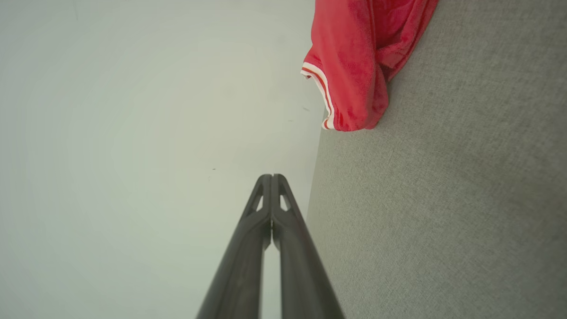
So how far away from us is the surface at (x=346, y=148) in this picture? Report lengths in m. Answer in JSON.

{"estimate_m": 0.285}

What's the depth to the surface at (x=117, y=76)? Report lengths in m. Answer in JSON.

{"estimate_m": 0.486}

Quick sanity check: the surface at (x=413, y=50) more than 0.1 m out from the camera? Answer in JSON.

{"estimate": true}

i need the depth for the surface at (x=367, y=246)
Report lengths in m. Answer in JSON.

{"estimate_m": 0.236}

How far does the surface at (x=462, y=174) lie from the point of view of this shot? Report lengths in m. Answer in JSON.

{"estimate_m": 0.136}

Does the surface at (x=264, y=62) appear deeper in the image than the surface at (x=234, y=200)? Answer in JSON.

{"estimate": false}

